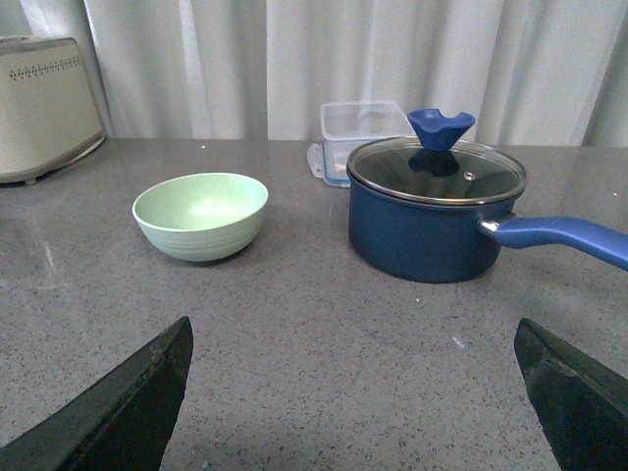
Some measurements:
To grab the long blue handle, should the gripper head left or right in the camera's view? right
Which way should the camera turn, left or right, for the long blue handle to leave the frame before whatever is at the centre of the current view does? left
